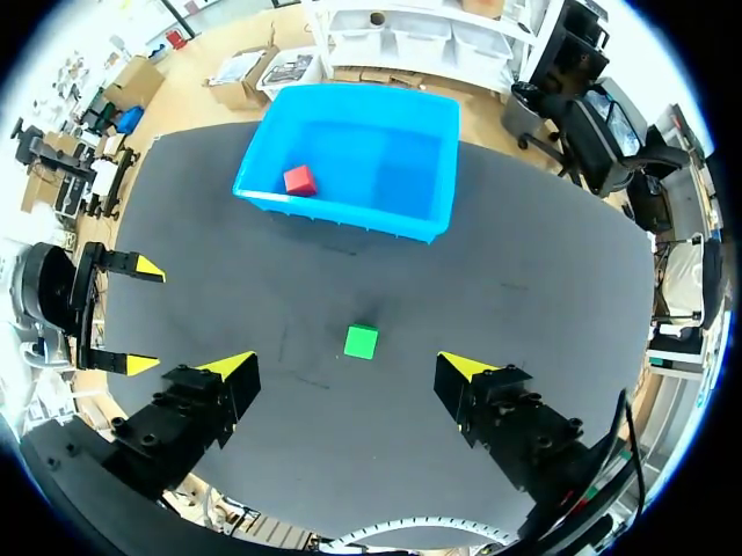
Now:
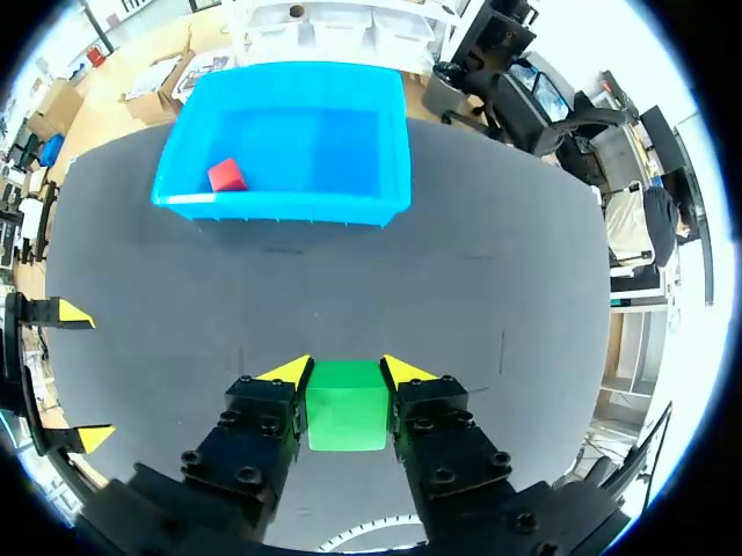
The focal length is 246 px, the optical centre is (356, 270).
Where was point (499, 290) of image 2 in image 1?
[528, 322]
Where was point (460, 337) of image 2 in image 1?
[481, 358]
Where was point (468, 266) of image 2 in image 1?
[502, 294]
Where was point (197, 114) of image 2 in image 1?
[279, 120]
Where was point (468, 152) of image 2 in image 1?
[523, 183]
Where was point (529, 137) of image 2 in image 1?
[599, 170]
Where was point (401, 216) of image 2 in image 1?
[444, 237]
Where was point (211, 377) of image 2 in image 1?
[256, 343]
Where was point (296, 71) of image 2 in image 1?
[366, 93]
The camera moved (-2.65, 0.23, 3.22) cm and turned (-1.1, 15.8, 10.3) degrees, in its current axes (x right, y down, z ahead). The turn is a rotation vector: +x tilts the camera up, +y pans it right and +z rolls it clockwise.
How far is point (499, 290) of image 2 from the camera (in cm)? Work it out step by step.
Match in image 1: (528, 322)
Lens distortion: too large to triangulate
Estimated depth ≈ 25.3 cm
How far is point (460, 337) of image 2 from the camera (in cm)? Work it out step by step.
Match in image 1: (481, 358)
Lens distortion: too large to triangulate
Estimated depth ≈ 24.2 cm
